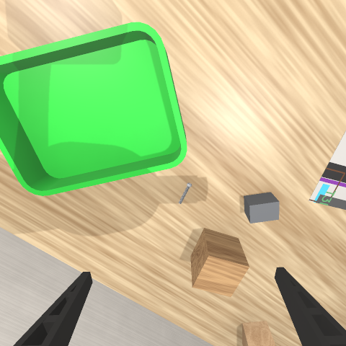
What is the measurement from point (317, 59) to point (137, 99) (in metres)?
0.145

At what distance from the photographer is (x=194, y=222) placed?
0.710 ft

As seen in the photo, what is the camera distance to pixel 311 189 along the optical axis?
198 mm

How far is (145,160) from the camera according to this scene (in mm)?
186

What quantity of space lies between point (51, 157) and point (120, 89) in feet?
0.281

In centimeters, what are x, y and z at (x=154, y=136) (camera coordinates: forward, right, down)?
(18.3, -1.5, -3.1)

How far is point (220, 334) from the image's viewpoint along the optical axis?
27.9 centimetres

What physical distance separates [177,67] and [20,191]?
182 mm

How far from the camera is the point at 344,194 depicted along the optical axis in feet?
0.651

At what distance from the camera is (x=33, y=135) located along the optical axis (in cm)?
18.7

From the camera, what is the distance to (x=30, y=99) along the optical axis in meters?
0.176

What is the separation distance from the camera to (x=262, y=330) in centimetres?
25.9

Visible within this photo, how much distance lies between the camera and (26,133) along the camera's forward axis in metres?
0.186

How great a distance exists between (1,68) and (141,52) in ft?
0.310

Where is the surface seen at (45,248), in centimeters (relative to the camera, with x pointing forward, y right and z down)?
(23.4, -13.3, 8.0)

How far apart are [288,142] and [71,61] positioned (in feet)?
0.615

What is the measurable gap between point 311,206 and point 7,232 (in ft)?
2.344

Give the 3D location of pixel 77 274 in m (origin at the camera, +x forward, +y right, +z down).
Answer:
(0.640, -0.275, 0.294)
